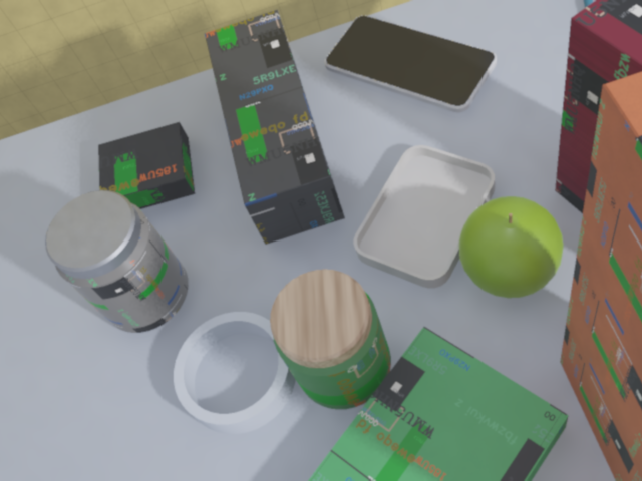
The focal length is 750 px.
Input: In this picture, how far from the camera is the box @ (147,166)? [inches] Digits only.
Output: 27.7
Input: Is the jar @ (330,338) nearer than 10 in to the camera or not? Yes or no?
Output: no
Input: How far off is the point at (386,0) from whoever took this picture? [inches] Digits only.
Output: 46.3
Input: Can you tell me whether the point at (362,466) or the point at (291,63) is closer to the camera?
Output: point at (362,466)
Input: How far does the camera sit from the point at (292,23)? [inches] Digits only.
Output: 46.0
Input: I want to know how far the point at (264,148) is from the camera. [inches] Digits only.
Output: 25.0
Input: So is the point at (125,440) further from the camera than 59 in, would you say? Yes or no?
Output: no
Input: How far away from the viewer does the point at (142,319) sit? [inches] Digits only.
Output: 24.4
